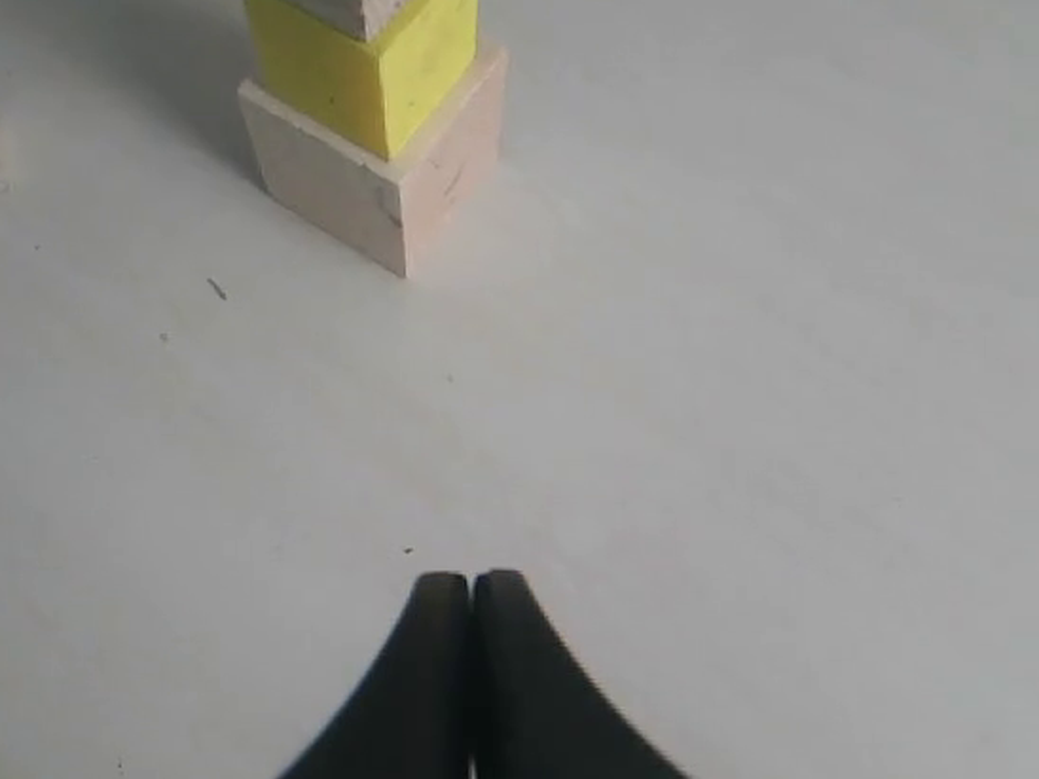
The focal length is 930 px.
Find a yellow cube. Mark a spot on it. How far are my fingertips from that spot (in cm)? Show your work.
Where the fingertips would meet: at (472, 645), depth ≈ 12.0 cm
Yellow cube: at (372, 91), depth ≈ 32.4 cm
Forward = object depth - fingertip depth = 32.4 - 12.0 = 20.4 cm
Right of the fingertips ≈ -3.2 cm
Down from the fingertips ≈ -13.4 cm
Total distance = √(forward² + right² + down²) = √(20.4² + (-3.2)² + (-13.4)²) = 24.6 cm
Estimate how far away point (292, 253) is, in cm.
43.7
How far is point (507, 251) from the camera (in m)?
0.439
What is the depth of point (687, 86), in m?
0.473
